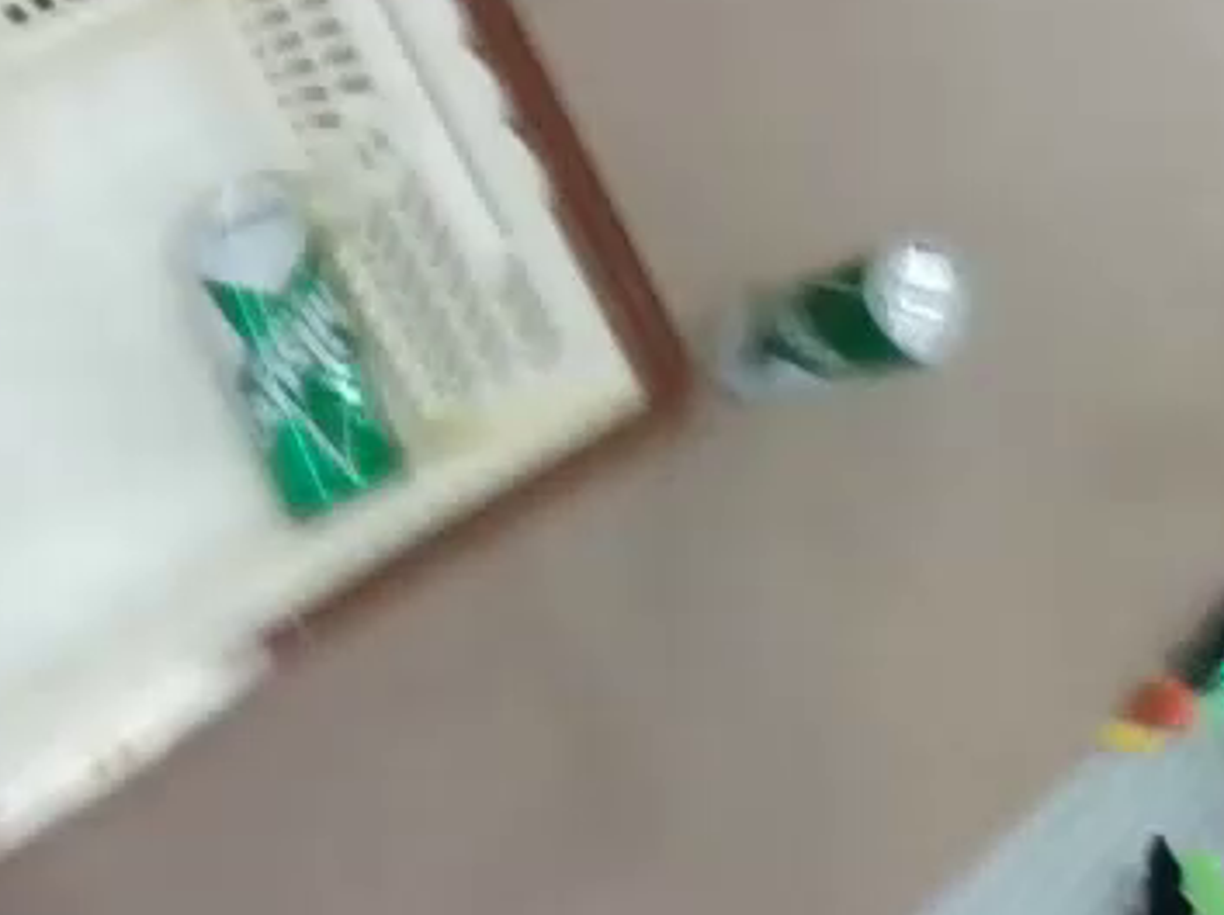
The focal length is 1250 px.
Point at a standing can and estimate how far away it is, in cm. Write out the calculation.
Pixel: (847, 320)
Opposite edges: (830, 268), (852, 381)
Size in pixels = sqrt((852 - 830)**2 + (381 - 268)**2) = 115 px
Actual size ~ 5.0 cm
Depth = focal length * actual size / size in pixels = 1250 * 5.0 / 115 = 54.3 cm
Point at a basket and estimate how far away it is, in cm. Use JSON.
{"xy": [518, 102], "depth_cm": 33.3}
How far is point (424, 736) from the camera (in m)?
0.524
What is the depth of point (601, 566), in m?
0.571
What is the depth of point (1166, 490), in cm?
79.7
